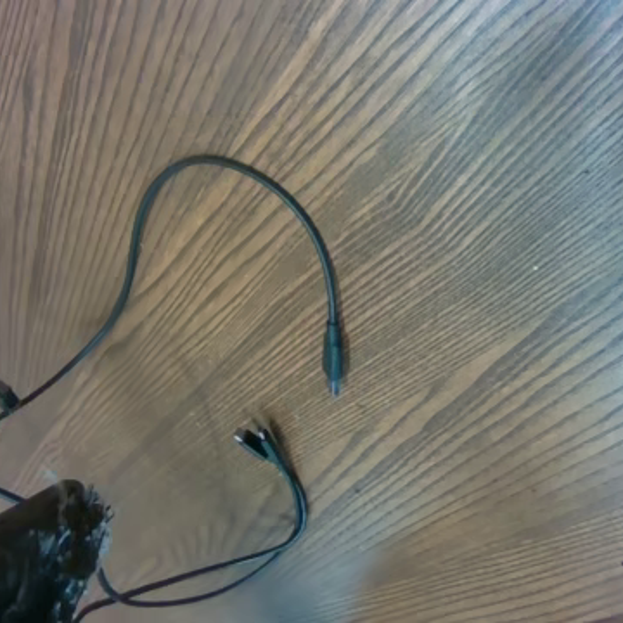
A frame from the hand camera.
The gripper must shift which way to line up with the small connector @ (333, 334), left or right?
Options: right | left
left

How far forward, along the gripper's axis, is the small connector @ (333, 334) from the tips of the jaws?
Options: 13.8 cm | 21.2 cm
21.2 cm

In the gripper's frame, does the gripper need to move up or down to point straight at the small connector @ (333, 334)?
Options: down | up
down

